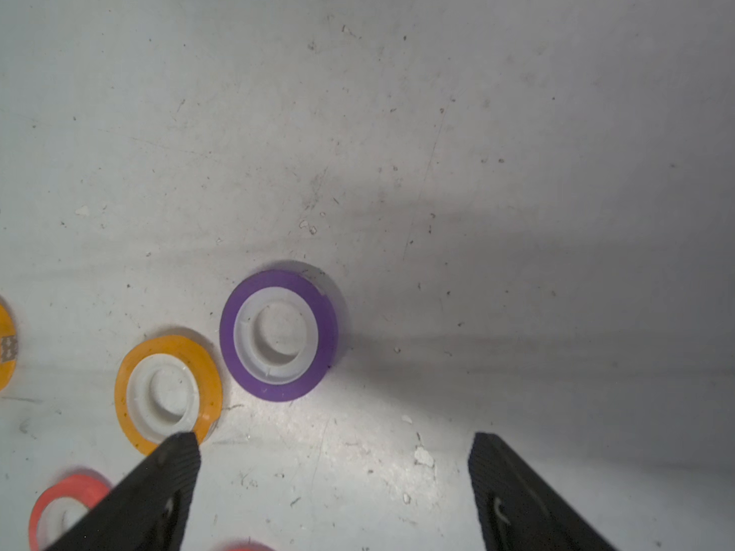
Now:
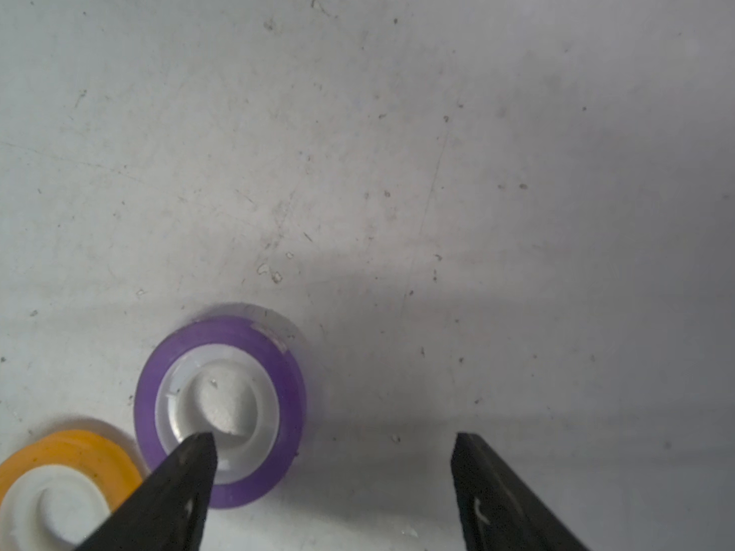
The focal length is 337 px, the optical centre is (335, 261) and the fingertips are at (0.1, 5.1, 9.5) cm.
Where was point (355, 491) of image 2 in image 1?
[366, 386]
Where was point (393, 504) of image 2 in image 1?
[394, 399]
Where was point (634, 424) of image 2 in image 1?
[588, 347]
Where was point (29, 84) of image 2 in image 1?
[147, 97]
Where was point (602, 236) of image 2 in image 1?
[565, 199]
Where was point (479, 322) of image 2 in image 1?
[463, 264]
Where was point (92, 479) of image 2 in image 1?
[186, 365]
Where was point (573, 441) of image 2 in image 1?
[536, 357]
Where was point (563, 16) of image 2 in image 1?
[537, 27]
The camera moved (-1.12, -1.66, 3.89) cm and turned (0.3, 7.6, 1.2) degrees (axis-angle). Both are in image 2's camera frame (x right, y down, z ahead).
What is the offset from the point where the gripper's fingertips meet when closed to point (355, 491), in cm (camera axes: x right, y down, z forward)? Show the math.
Same point in image 1: (366, 386)
Lens distortion: small
With the camera's turn undone = (366, 386) rotated by (-0.3, -7.6, -1.2) degrees = (324, 387)
Disparity in y = 387 − 491 = -104 px
Pixels from centre = 387 − 261 = 126 px
Depth = (focal length × move down − pixels from centre × move ahead) ÷ disparity = (337 × (-1.66) − 126 × 3.89) ÷ (-104) = (-559.42 − 490.14) ÷ (-104) = -1049.56 ÷ (-104) = 10.1 cm
Right of the camera ≈ 0.6 cm
Down from the camera ≈ 6.4 cm
Offset = (right, down, depth) − fingertips = (0.6, 6.4, 10.1) − (0.1, 5.1, 9.5) = (0.5, 1.3, 0.6) cm
Between the fingers? maybe
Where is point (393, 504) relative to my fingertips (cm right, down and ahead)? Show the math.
Same point in image 1: (394, 399)
Lens distortion: small
With the camera's turn undone = (394, 399) rotated by (-0.3, -7.6, -1.2) degrees = (352, 398)
Disparity in y = 398 − 504 = -106 px
Pixels from centre = 398 − 261 = 137 px
Depth = (focal length × move down − pixels from centre × move ahead) ÷ disparity = (337 × (-1.66) − 137 × 3.89) ÷ (-106) = (-559.42 − 532.93) ÷ (-106) = -1092.35 ÷ (-106) = 10.3 cm
Right of the camera ≈ 1.8 cm
Down from the camera ≈ 6.9 cm
Offset = (right, down, depth) − fingertips = (1.8, 6.9, 10.3) − (0.1, 5.1, 9.5) = (1.7, 1.8, 0.8) cm
Between the fingers? no
